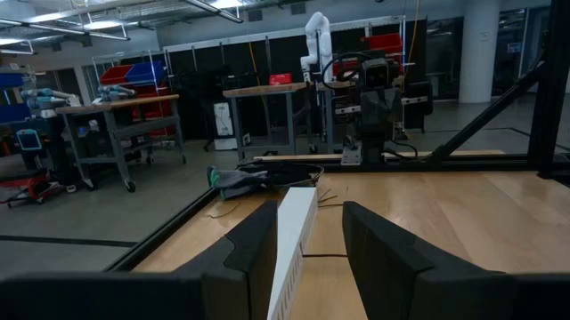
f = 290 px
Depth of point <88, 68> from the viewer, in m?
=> 4.854 meters.
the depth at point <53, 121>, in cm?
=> 294.0 centimeters.
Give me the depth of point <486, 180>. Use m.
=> 0.597 meters.
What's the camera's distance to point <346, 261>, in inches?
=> 15.3 inches.
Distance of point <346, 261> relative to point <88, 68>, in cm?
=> 590.9 centimeters.
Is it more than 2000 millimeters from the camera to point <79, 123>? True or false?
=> True.
